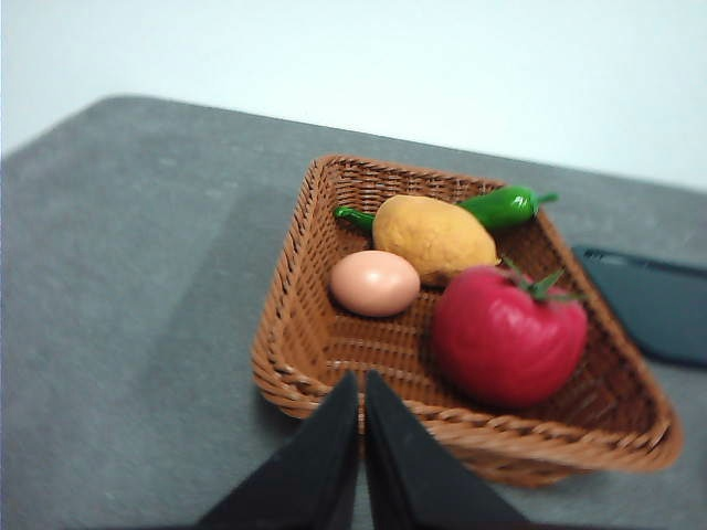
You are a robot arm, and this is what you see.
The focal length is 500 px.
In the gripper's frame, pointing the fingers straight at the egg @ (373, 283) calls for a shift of 6 millimeters to the right and 49 millimeters down.
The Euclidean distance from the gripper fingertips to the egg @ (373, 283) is 190 millimeters.
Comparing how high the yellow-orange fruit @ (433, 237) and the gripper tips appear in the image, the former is higher.
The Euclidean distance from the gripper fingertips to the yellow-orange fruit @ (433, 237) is 232 millimeters.
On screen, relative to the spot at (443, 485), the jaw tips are higher.
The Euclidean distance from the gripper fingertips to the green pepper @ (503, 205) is 306 millimeters.
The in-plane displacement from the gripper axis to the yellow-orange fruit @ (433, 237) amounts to 48 millimeters to the right and 32 millimeters down.
